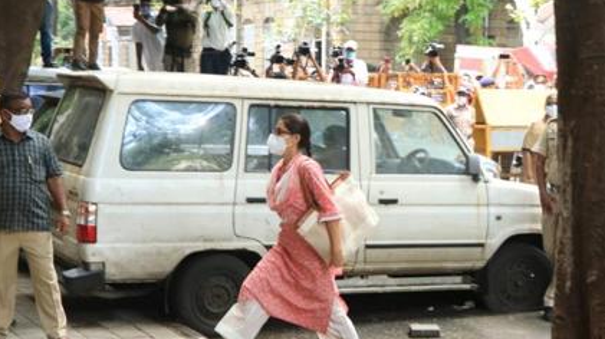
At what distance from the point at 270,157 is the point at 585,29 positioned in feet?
18.8

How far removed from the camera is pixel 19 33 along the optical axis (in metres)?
12.3

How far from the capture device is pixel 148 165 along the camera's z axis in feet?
31.8

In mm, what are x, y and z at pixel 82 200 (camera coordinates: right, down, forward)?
(-1619, 228, 9510)

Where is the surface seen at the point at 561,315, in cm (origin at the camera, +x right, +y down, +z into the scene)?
(97, 55, 478)

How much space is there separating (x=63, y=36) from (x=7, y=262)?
58883 millimetres

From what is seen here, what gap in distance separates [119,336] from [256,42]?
4640cm

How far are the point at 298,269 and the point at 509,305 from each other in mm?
3246

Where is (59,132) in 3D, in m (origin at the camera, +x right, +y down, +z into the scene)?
(-1.98, -0.30, 10.57)

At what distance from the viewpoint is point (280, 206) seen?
8206 millimetres

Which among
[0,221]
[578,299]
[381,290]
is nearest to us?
[578,299]

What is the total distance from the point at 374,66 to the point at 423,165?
119 feet

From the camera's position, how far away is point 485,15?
45224 millimetres

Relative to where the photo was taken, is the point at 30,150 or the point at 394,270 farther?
the point at 394,270

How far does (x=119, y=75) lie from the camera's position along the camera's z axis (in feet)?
32.3

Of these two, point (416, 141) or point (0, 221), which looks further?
point (416, 141)

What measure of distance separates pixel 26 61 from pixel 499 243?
193 inches

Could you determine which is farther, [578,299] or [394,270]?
[394,270]

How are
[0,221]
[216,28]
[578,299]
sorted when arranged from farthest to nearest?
[216,28] > [0,221] > [578,299]

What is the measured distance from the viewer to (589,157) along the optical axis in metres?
4.52

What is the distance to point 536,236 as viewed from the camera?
10.9 meters

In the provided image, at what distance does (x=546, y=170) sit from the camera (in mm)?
10450

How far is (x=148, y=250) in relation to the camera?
9.60 m
